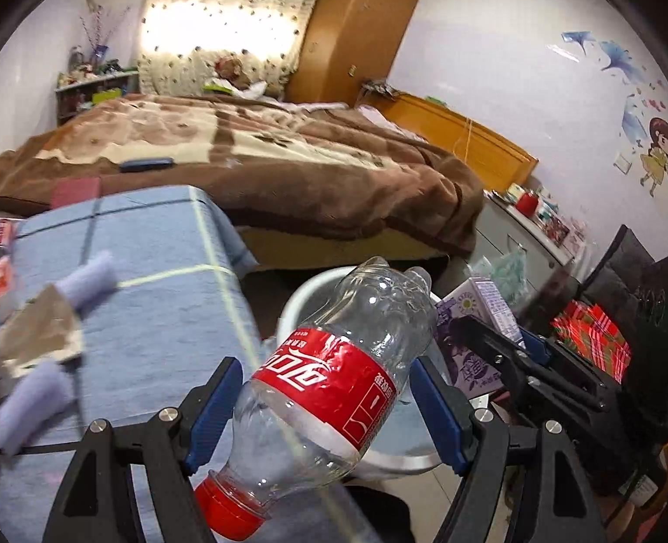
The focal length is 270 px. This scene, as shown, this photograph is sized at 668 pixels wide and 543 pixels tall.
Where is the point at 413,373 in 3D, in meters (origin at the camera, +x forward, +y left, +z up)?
(0.103, -0.033, -0.042)

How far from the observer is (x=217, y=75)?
5.662 feet

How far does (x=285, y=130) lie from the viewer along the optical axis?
0.96 m

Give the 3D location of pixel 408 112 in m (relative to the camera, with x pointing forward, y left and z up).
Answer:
(1.543, -0.505, 1.084)

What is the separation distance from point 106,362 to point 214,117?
1060 mm

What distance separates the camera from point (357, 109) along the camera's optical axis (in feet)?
5.47

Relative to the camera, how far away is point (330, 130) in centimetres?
100.6

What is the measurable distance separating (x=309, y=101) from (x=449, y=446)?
89.00 inches

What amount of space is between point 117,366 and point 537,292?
1074 millimetres

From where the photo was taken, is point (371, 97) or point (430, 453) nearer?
point (430, 453)

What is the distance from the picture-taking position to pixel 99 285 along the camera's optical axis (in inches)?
7.26

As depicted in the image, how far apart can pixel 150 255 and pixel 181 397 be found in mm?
167

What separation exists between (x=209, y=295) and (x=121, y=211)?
215 millimetres

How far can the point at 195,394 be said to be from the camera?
3.00 inches

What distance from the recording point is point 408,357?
0.11 metres

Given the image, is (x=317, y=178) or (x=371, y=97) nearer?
(x=317, y=178)

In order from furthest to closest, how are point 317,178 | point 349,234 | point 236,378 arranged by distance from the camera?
point 349,234 > point 317,178 > point 236,378

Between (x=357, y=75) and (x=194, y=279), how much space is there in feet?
6.89

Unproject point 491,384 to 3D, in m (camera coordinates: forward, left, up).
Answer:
(0.131, -0.095, -0.066)

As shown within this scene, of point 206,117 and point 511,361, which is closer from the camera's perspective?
point 511,361

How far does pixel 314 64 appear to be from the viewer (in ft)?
5.51

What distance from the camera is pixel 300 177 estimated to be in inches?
24.02

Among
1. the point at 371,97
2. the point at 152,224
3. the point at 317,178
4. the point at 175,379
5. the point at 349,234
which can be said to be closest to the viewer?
the point at 175,379
